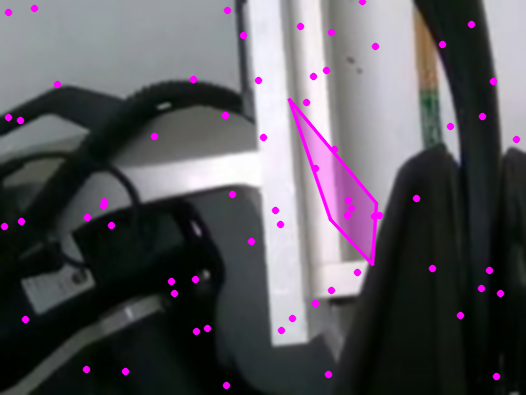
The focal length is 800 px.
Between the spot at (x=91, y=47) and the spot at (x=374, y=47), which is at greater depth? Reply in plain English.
The spot at (x=91, y=47), it's more distant.
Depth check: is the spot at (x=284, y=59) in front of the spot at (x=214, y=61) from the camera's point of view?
Yes
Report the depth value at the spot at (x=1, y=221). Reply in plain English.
Depth: 0.706 m.
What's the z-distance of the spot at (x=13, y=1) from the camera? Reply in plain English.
I'd say 1.014 m.
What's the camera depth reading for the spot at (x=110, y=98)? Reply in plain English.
I'd say 0.766 m.
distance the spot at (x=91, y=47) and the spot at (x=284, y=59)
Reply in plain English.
Looks like 0.647 m.
